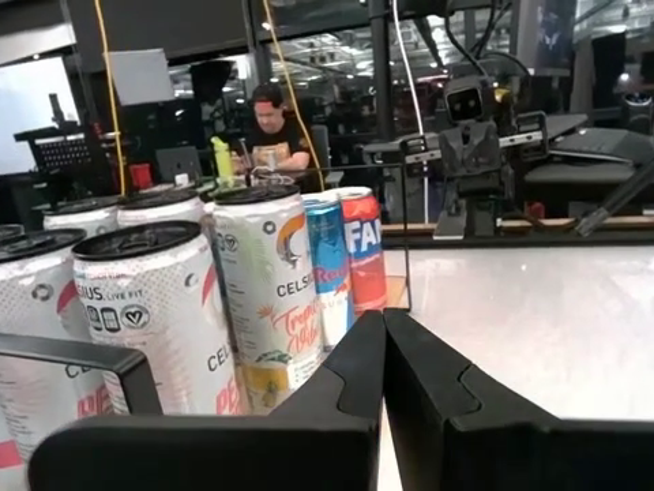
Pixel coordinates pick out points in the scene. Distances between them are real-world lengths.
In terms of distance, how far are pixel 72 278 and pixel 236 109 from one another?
329.5cm

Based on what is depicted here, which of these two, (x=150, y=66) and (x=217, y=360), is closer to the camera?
(x=217, y=360)

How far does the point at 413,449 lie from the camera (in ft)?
0.246

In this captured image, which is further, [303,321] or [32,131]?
[32,131]

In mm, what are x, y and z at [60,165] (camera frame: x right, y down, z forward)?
(-1437, -430, 2398)

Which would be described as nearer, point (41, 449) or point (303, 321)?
point (41, 449)

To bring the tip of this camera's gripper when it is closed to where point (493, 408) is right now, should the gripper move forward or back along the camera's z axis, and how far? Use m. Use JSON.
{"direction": "back", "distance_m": 0.050}

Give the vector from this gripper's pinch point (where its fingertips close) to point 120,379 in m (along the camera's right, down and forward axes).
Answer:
(-0.075, 0.021, 0.026)

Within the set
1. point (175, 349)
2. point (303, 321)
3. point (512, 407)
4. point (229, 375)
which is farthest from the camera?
point (303, 321)

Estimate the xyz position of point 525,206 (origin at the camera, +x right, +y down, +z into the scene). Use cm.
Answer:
(44.0, -8.6, 96.7)

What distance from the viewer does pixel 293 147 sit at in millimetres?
2836

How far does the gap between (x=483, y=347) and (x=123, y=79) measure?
3.314 meters

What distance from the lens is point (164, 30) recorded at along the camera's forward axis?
3282 millimetres

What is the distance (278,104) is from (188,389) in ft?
8.814

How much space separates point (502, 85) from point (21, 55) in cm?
429.9

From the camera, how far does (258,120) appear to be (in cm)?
272.5

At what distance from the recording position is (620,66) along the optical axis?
3094 mm

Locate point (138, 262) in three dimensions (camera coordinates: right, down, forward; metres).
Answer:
(-0.074, 0.007, 0.174)

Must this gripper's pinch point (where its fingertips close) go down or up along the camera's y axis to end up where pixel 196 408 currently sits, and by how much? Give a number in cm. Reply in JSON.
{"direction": "down", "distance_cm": 5.1}

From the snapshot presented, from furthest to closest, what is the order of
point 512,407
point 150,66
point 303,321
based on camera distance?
1. point 150,66
2. point 303,321
3. point 512,407

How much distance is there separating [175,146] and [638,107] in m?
2.676

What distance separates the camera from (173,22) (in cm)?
327.3

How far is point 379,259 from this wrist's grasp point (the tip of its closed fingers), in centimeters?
32.5

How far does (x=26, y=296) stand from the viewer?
0.190 meters

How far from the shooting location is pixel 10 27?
357.6 centimetres

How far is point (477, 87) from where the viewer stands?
555 millimetres

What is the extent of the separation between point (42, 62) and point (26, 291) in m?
4.286
